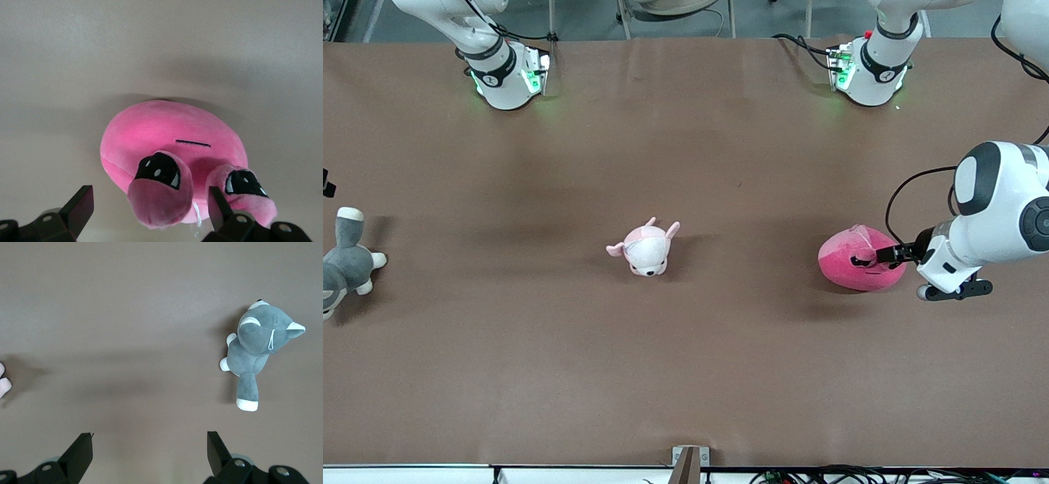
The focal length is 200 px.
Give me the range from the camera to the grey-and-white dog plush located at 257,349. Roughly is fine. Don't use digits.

eighteen inches

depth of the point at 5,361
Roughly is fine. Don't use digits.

twenty-three inches

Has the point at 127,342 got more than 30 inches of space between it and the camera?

no

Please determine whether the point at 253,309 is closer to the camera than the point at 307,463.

yes

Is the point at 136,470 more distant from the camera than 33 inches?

no

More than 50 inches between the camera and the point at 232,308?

no

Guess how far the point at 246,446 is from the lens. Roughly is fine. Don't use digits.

twenty-five inches

